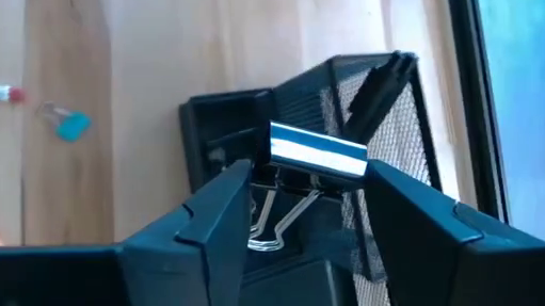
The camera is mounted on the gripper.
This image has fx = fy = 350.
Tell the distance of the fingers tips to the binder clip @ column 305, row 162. I estimate 17 millimeters.
